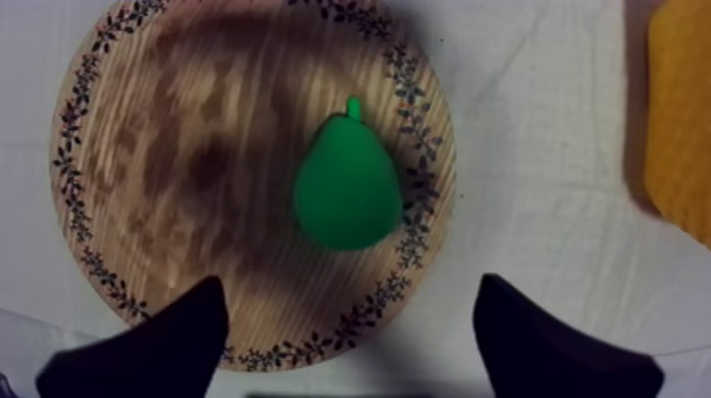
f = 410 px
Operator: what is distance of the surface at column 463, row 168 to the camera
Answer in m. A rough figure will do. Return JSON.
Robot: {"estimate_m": 0.28}
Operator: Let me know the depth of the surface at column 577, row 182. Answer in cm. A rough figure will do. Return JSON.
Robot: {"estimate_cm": 29}
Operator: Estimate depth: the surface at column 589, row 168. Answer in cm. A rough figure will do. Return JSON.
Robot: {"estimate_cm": 28}
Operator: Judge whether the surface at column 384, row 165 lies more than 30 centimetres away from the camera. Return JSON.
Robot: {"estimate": false}
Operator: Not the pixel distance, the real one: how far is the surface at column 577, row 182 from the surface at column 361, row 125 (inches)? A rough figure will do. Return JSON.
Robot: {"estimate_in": 7}
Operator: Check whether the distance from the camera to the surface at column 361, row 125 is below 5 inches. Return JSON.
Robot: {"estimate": false}
